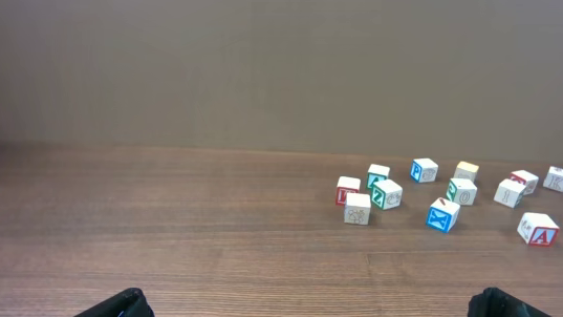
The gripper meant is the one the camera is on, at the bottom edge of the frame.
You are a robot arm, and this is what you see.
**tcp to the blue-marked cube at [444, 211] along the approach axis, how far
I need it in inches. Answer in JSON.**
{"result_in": 11.8}

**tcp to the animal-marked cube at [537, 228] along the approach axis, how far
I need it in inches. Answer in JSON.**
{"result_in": 10.9}

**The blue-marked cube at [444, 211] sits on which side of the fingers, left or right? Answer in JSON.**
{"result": "right"}

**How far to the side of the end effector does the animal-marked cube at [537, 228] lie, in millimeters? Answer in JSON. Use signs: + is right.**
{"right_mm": 272}

